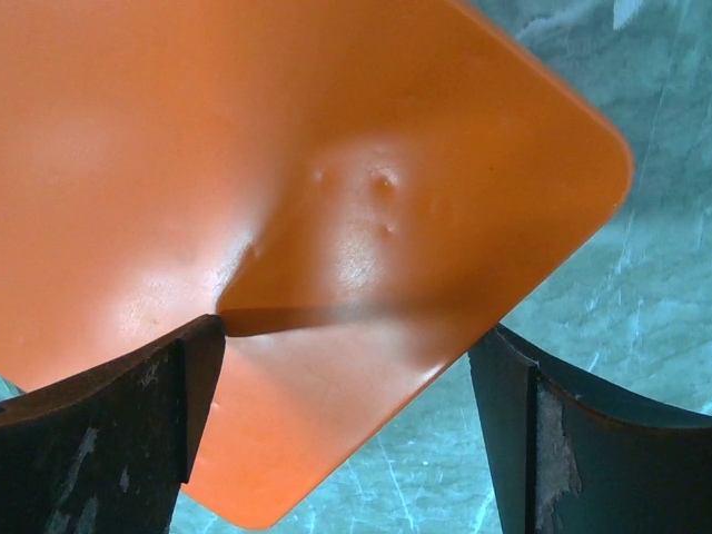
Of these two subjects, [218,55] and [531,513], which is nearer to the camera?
[531,513]

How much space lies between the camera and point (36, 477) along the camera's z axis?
65mm

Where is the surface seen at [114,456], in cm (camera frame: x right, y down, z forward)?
(-4.3, 3.3, 8.5)

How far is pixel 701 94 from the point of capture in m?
0.145

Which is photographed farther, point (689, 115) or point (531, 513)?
point (689, 115)

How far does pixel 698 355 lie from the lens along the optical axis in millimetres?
182

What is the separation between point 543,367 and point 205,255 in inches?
3.78

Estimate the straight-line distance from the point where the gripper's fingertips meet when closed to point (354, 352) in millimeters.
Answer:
11

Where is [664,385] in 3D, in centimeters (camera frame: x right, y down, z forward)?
(12.5, 4.8, 19.1)

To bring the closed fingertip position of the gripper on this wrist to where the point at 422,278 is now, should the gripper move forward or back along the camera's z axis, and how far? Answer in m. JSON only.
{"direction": "back", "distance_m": 0.023}

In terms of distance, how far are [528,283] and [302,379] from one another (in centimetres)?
7.4

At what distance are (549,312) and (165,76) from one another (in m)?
0.158

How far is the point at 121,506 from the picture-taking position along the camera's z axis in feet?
0.288

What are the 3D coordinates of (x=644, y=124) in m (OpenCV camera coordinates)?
(0.094, -0.046, 0.153)

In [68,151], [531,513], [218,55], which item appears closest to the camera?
[531,513]

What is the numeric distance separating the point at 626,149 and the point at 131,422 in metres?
0.119

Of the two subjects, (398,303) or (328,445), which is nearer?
(398,303)

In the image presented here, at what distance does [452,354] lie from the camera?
13.3 cm

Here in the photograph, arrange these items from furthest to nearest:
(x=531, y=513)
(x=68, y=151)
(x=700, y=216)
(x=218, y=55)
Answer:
(x=700, y=216), (x=68, y=151), (x=218, y=55), (x=531, y=513)

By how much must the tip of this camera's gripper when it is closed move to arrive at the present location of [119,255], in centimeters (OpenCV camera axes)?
(-7.0, -2.2, 0.1)

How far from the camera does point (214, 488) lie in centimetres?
18.4

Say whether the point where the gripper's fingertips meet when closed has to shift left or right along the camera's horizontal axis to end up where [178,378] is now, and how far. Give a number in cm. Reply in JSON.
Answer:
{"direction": "left", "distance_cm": 3.8}

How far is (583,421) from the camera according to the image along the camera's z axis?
7.1 cm

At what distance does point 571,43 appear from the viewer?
14.9 cm

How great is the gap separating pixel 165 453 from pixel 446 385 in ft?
0.468

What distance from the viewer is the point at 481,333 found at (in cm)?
13.0

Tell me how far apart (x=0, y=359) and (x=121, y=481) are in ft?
0.446
